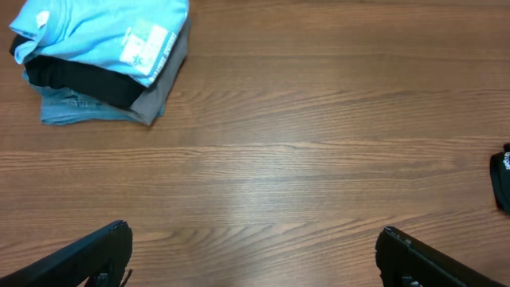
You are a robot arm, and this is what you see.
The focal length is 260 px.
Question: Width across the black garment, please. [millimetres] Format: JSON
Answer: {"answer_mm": 48}

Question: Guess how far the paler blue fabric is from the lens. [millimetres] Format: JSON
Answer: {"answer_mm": 492}

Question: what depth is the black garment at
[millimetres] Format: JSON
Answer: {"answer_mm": 430}

